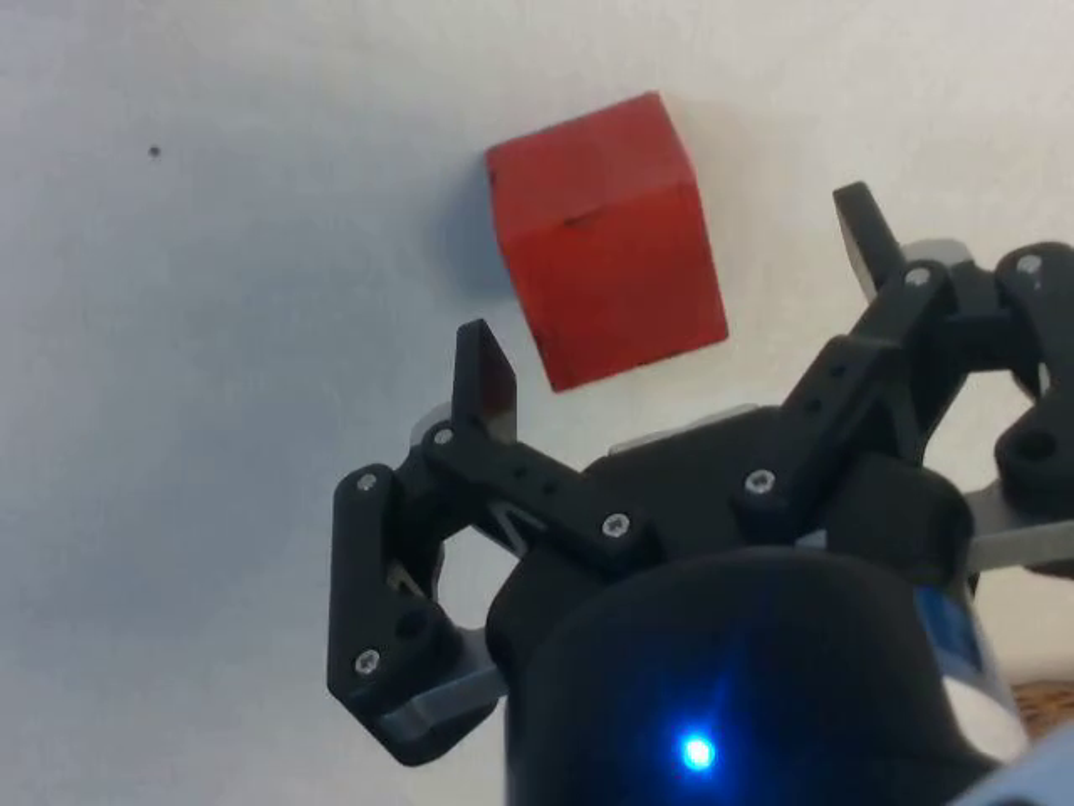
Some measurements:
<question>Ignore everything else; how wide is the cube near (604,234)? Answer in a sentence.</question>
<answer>The physical width of the cube near (604,234) comes out to 4.7 centimeters.</answer>
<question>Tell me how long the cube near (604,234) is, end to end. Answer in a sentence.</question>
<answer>A ruler laid along the cube near (604,234) would read about 6.6 centimeters.</answer>
